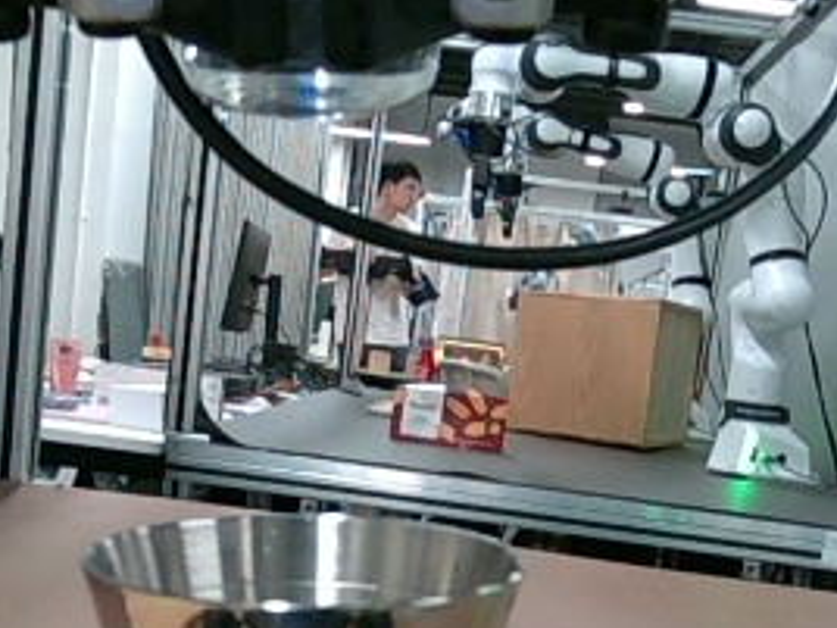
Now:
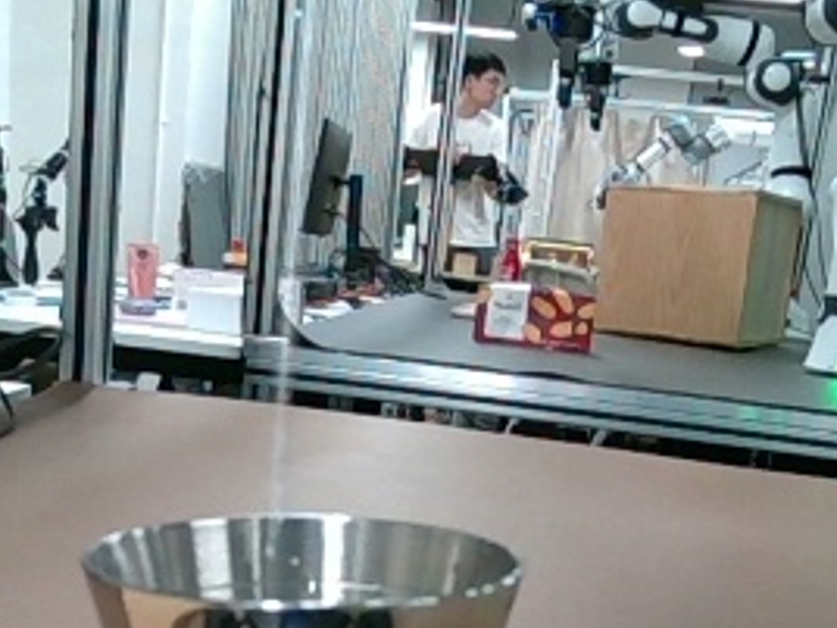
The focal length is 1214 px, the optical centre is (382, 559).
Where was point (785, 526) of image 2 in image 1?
[689, 625]
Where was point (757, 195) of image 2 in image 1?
[660, 303]
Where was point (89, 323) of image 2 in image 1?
[17, 422]
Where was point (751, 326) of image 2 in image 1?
[656, 427]
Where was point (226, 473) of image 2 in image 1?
hidden
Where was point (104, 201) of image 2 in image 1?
[35, 304]
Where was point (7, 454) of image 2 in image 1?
out of view
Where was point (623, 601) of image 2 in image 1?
out of view
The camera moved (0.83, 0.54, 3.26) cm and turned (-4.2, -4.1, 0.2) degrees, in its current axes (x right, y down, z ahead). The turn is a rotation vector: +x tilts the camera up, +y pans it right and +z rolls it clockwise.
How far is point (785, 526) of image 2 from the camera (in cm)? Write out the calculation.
Match in image 1: (689, 625)
Lens distortion: small
Without the rotation = (689, 625) rotated by (4.2, 4.1, -0.2) degrees = (783, 535)
Shift in y = 535 - 526 = 9 px, too small to triangulate
Estimated depth: about 91.7 cm
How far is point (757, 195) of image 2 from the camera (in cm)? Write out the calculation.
Match in image 1: (660, 303)
Lens distortion: small
Without the rotation = (660, 303) rotated by (4.2, 4.1, -0.2) degrees = (758, 201)
Shift in y = 201 - 195 = 6 px, too small to triangulate
Estimated depth: about 252.8 cm
